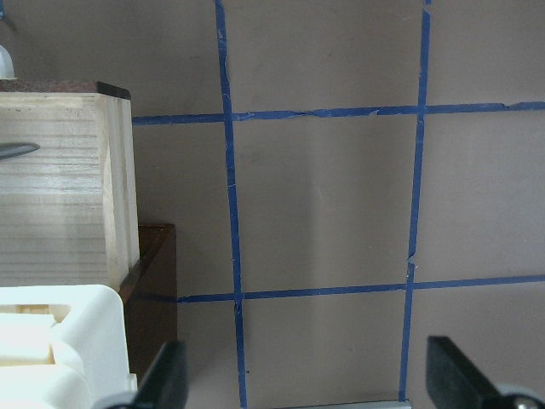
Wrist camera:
Prompt: Depth-wise, which is further back, the surface at [294, 84] or the surface at [473, 371]?
Response: surface at [294, 84]

Prompt: Say how far the surface at [146, 83] is from the surface at [473, 371]. Use cm. Just the number.
Response: 44.6

Prompt: Between the surface at [294, 84] and the surface at [344, 236], how far is it (cm)? Just the number.
Response: 20.6

